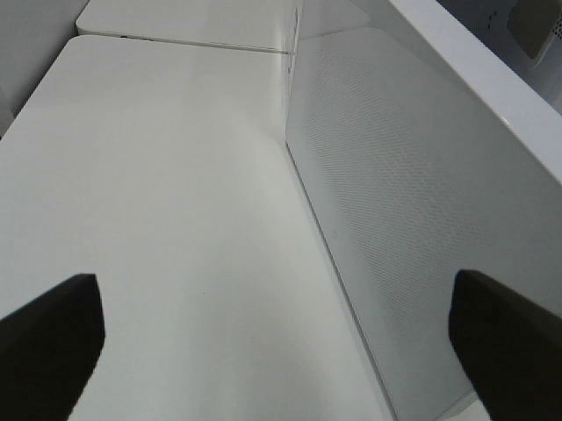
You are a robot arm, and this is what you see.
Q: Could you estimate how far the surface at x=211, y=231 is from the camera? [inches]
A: The surface at x=211, y=231 has a depth from the camera of 16.9 in.
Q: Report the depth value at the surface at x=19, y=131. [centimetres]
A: In camera coordinates, the surface at x=19, y=131 has a depth of 50.5 cm.
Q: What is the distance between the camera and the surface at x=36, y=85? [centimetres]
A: From where the picture was taken, the surface at x=36, y=85 is about 58.1 cm away.
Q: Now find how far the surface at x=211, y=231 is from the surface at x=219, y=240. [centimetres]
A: A string stretched from the surface at x=219, y=240 to the surface at x=211, y=231 would measure 1.4 cm.
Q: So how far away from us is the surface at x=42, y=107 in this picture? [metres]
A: In this image, the depth of the surface at x=42, y=107 is roughly 0.537 m.
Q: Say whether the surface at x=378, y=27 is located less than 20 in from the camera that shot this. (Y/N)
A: Y
